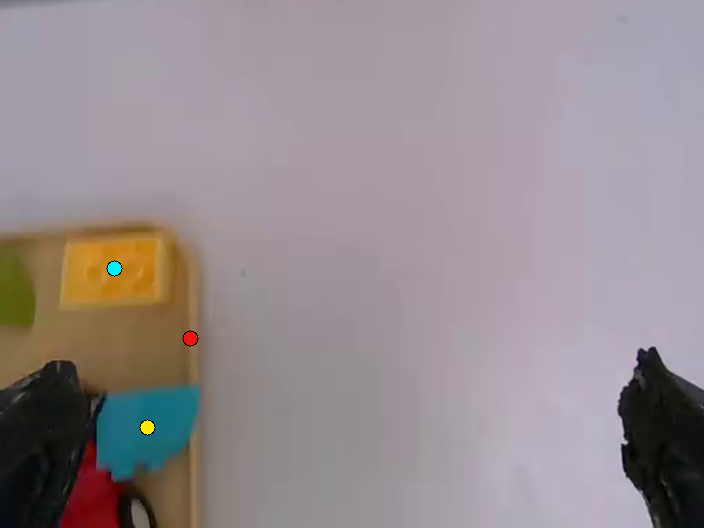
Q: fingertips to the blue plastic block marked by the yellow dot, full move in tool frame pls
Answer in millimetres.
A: left 86 / down 119 / forward 96
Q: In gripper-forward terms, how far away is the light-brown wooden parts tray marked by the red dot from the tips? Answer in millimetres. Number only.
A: 144
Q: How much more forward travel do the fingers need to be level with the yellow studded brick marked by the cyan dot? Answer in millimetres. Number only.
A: 154
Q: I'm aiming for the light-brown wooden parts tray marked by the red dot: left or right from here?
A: left
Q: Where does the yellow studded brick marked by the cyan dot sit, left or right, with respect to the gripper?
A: left
